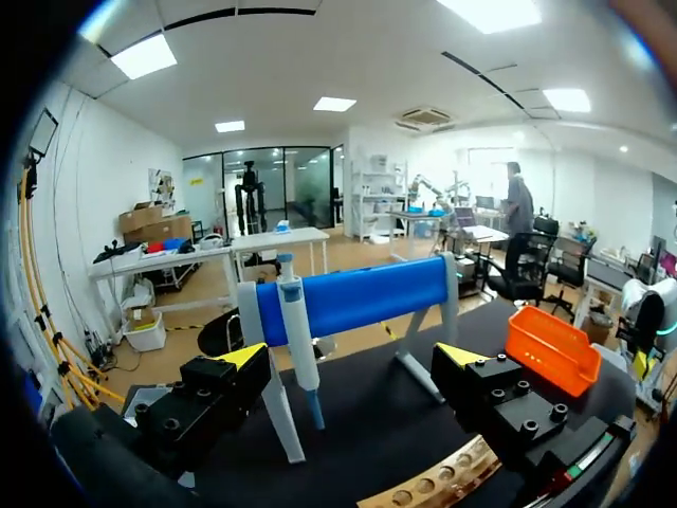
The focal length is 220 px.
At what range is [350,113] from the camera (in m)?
3.529

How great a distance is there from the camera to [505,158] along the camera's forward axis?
13.291 feet

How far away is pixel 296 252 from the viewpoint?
3975mm

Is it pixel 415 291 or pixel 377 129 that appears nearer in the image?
pixel 415 291

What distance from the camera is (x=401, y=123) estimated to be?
379.6 centimetres

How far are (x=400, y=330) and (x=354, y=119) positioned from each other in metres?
4.048

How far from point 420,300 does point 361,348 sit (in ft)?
4.711

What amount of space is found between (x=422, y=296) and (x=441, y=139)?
5.971 m

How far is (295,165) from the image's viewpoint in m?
5.321

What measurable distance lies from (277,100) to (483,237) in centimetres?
340.0

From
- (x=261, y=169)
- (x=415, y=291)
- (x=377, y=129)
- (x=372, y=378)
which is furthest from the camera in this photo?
(x=261, y=169)

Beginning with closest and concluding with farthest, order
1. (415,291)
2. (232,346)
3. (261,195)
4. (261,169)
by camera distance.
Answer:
1. (415,291)
2. (232,346)
3. (261,195)
4. (261,169)

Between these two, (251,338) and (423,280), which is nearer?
(251,338)

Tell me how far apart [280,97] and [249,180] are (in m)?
1.432

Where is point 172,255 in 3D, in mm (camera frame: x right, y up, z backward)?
(-1336, 74, -1313)

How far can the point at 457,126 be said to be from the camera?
3.495 metres

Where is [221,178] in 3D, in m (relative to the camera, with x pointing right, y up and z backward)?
(-3.209, 2.181, -4.670)

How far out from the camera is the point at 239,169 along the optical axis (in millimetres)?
4805

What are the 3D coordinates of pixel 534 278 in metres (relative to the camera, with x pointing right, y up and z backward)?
(1.530, -0.112, -1.394)

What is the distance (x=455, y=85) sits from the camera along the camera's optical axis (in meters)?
1.950

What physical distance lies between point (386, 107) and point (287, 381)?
13.416 feet

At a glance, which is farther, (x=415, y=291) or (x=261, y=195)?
(x=261, y=195)

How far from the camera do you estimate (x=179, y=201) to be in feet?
13.254
